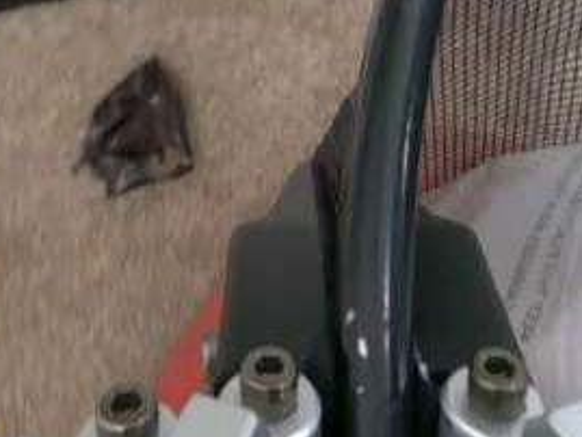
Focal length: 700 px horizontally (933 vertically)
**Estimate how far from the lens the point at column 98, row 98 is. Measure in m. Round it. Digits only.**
0.38

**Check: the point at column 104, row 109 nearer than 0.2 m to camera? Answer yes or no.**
No.

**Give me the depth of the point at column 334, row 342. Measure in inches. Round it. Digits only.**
4

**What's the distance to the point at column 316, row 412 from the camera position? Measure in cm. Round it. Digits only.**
9

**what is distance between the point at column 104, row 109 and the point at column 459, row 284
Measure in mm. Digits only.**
300

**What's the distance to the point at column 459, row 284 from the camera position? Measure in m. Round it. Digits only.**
0.11

